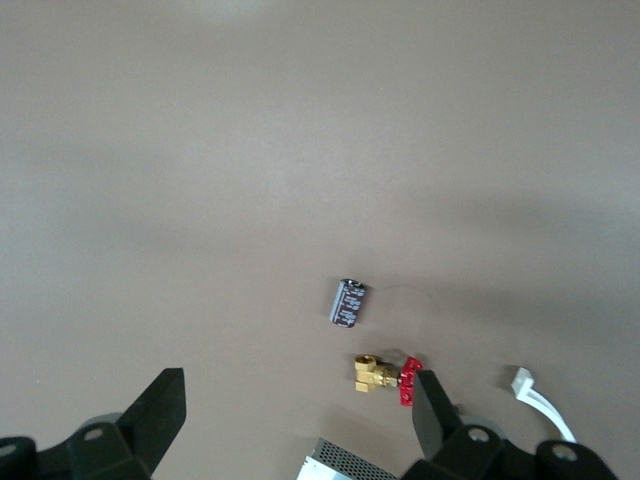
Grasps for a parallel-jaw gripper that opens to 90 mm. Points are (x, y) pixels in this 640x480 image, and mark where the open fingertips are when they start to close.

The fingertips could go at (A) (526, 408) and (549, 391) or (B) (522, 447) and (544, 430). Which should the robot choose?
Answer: A

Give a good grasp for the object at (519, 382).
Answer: [[521, 408], [554, 391]]

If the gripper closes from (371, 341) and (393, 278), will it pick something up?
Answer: No

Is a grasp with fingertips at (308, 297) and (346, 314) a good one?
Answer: No

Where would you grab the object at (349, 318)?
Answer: [[328, 293], [370, 307]]

